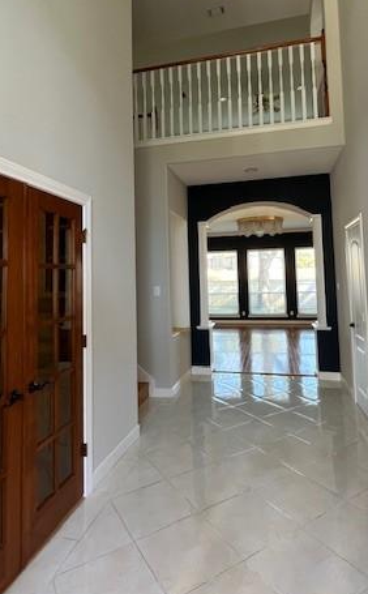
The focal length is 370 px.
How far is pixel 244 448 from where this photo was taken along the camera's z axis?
3439 millimetres

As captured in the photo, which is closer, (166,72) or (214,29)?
(166,72)

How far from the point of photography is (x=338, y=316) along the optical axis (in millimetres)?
5252

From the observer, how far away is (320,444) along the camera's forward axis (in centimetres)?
343

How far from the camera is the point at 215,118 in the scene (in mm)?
5436

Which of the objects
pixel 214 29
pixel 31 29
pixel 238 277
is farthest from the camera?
pixel 238 277

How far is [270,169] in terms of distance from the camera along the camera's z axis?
499 cm

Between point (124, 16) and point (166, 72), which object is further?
point (166, 72)

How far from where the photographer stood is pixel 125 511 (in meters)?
2.65

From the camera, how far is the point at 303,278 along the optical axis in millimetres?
11297

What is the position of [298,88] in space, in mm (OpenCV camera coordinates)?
(1662, -3045, 4938)

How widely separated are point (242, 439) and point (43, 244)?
8.38ft

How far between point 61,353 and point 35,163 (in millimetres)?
1232

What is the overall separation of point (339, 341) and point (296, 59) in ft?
13.6

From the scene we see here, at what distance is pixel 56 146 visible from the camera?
2.40 m

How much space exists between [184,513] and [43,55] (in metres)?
3.09

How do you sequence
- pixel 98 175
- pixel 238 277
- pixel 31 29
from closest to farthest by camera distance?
pixel 31 29 < pixel 98 175 < pixel 238 277

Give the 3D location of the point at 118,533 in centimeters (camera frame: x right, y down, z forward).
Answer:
(-39, 142, 244)

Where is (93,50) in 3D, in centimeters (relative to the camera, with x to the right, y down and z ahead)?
(-73, -200, 282)

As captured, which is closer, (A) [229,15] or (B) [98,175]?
(B) [98,175]

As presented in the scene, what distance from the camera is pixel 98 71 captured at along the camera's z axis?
290 centimetres

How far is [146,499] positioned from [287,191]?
4477mm

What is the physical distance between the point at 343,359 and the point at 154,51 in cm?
622
